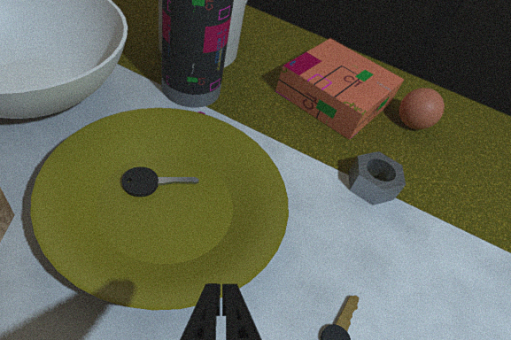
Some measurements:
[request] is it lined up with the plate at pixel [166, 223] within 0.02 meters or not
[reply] No.
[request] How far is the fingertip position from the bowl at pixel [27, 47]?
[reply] The fingertips are 0.344 meters from the bowl at pixel [27, 47].
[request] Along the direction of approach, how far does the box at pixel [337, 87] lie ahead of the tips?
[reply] Still 0.237 meters.
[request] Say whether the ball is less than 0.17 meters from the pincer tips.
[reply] No.
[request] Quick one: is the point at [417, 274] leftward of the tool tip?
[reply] No.
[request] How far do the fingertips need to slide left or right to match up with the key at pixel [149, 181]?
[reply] For the key at pixel [149, 181]: 0.055 meters to the left.
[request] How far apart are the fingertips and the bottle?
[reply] approx 0.229 meters
